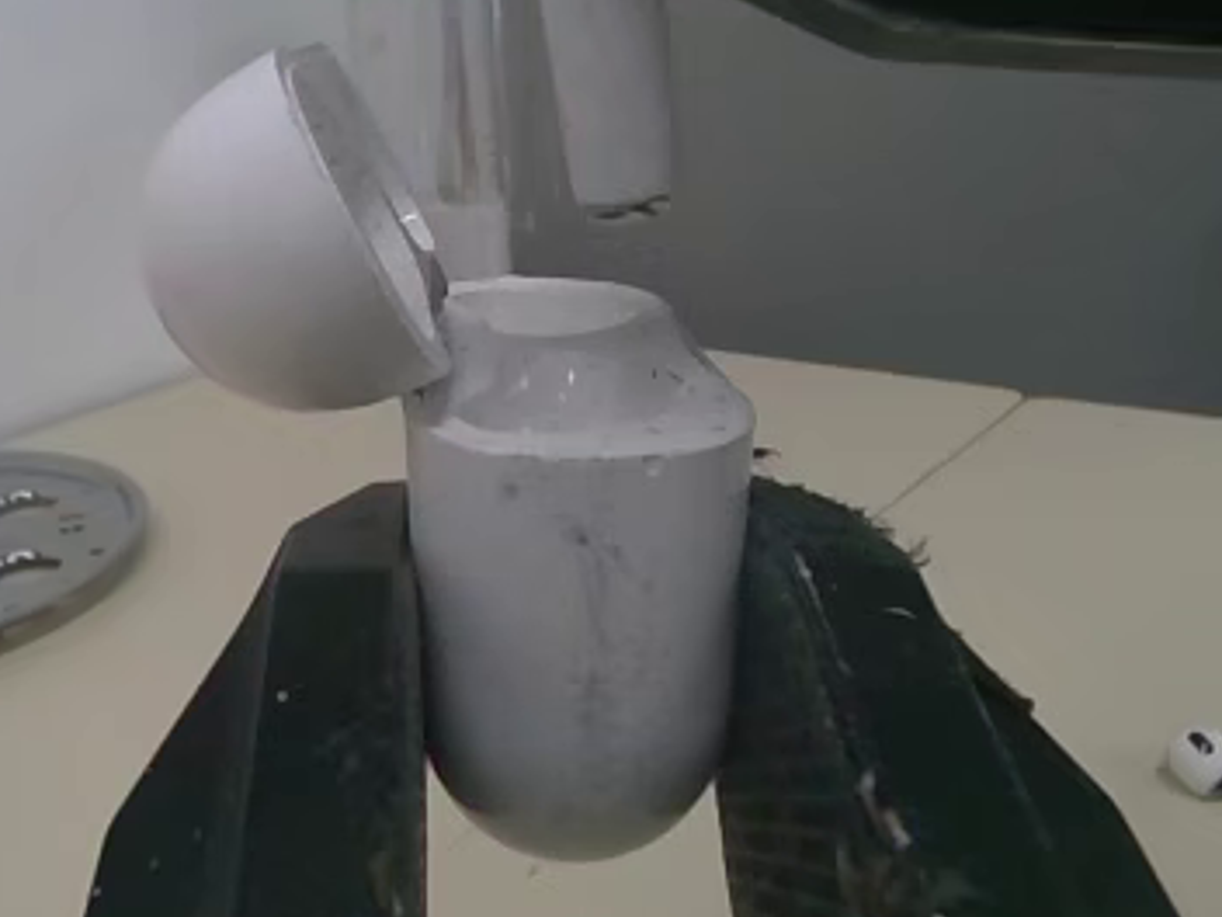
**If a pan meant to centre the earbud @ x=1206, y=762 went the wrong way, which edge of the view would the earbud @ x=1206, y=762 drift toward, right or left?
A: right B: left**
A

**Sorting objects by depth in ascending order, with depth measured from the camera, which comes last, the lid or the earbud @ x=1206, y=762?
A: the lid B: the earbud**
B

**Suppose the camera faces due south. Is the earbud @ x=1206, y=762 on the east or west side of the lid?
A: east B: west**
B

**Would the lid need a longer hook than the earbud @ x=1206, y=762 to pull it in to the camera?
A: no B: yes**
A

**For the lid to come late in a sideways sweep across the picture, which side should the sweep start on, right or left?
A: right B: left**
A

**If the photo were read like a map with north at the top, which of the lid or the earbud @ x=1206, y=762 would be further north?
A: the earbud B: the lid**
B

